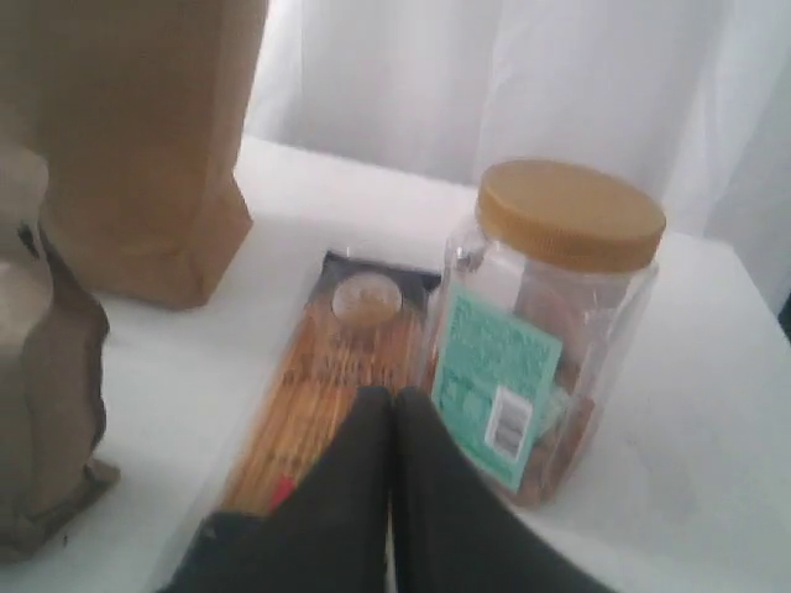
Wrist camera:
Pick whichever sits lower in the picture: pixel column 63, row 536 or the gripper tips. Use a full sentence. In the picture, pixel column 63, row 536 appears lower than the gripper tips.
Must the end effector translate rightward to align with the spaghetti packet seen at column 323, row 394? No.
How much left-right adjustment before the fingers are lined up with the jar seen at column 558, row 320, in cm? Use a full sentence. To line the gripper up with the jar seen at column 558, row 320, it needs to move 8.2 cm to the right.
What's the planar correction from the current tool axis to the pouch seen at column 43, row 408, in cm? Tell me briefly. It's 14.7 cm to the left and 7.5 cm down.
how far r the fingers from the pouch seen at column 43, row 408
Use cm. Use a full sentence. The pouch seen at column 43, row 408 lies roughly 20.7 cm from the fingertips.
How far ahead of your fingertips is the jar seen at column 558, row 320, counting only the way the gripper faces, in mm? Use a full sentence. Only counting the approach direction, the jar seen at column 558, row 320 is forward of the fingertip plane by 165 mm.
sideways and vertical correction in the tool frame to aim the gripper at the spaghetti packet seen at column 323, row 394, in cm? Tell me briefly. Move 3.9 cm to the left and 12.4 cm down.
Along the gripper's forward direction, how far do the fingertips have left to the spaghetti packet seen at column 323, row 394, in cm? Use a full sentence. The forward offset of the spaghetti packet seen at column 323, row 394 from the gripper's fingertips along the approach axis is 21.3 cm.
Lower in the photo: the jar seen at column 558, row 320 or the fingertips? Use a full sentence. The fingertips are lower in the photo.
